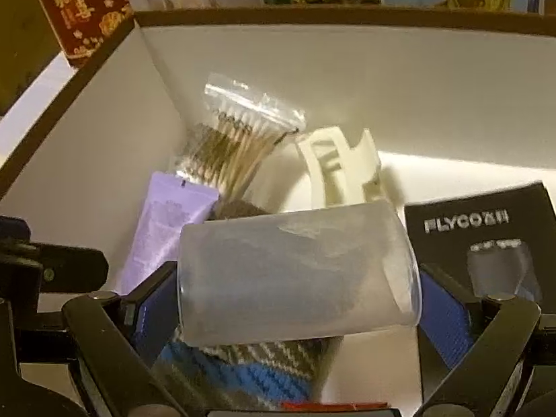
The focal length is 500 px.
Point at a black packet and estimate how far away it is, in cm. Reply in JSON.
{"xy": [497, 243], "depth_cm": 22.6}
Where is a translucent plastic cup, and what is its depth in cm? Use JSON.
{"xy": [321, 273], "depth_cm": 12.7}
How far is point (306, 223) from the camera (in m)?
0.135
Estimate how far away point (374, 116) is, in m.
0.311
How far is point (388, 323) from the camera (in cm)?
12.7
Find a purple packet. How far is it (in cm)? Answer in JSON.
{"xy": [175, 203], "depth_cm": 27.7}
